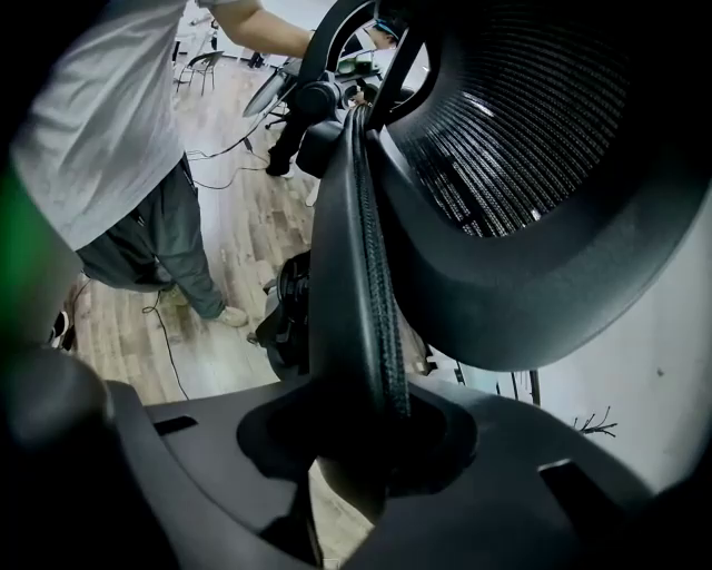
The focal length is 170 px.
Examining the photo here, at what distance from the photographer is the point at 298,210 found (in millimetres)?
1547

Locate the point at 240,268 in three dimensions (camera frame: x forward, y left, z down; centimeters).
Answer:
(107.0, 83.1, -12.3)

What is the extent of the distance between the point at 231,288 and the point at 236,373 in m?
0.553

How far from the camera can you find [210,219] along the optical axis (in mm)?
1020

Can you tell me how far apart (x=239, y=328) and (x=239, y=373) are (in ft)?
0.926

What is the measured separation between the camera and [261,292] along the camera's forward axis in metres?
1.110

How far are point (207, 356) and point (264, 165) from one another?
1.887 meters

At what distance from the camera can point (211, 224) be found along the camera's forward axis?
1.019 metres

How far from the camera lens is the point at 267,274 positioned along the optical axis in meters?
1.177

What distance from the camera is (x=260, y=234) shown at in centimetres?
124.3

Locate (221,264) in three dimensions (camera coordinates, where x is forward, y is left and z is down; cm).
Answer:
(99.6, 94.6, -15.1)

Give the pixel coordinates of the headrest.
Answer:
(535, 146)

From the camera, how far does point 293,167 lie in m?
1.682

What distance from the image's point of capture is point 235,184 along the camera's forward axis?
1.222 m

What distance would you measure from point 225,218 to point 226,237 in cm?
18.7
